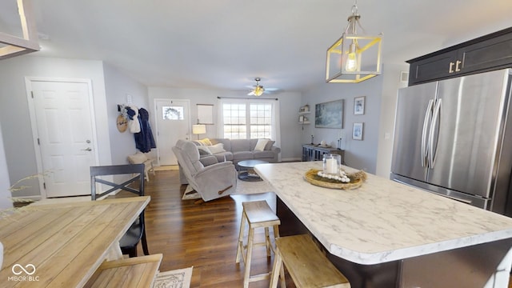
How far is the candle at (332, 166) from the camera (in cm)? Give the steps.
Endpoints: (332, 158), (332, 174)
Real size ≈ 12.1 cm
Apparent size = 174 - 158 = 16 px
Focal length ≈ 190 px
Distance = focal length · real size / apparent size = 190 · 12.1 / 16 = 143.7 cm
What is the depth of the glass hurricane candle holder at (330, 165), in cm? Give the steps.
Endpoints: (331, 153), (331, 174)
Real size ≈ 16.3 cm
Apparent size = 174 - 153 = 21 px
Distance = focal length · real size / apparent size = 190 · 16.3 / 21 = 147.5 cm
